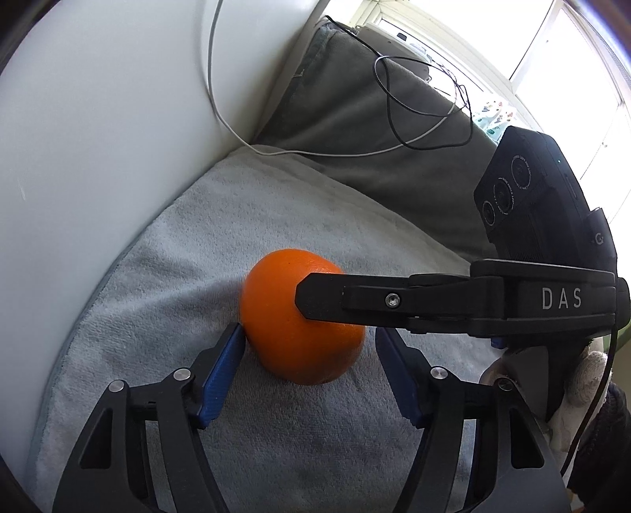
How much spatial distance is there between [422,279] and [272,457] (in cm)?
11.3

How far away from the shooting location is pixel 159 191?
16.8 centimetres

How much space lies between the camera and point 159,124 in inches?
4.91

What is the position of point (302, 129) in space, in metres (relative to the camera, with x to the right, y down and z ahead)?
(-0.013, -0.203, 0.330)

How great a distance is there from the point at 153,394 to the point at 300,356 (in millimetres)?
65

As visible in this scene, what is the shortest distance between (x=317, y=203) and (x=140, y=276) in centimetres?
19.7

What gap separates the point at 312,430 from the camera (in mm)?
113

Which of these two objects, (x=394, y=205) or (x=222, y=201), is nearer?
(x=222, y=201)

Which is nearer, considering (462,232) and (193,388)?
(193,388)

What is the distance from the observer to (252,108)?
0.270m

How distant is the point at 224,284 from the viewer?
15.2 centimetres

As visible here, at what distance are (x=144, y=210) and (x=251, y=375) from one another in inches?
5.85

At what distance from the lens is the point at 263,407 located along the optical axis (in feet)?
0.369

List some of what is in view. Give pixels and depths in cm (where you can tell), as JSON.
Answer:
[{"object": "white curved wall", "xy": [98, 138]}, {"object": "black cable", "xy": [394, 98]}, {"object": "bright window", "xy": [552, 59]}, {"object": "dark grey cushion", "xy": [355, 118], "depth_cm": 30.4}, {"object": "light grey towel", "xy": [177, 276], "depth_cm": 14.0}, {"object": "white cable", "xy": [213, 102]}]

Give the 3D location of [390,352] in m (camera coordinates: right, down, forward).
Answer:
(0.034, 0.038, 0.095)

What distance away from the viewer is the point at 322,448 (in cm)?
10.7

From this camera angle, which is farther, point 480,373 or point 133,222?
point 480,373

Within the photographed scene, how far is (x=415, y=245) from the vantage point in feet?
1.025
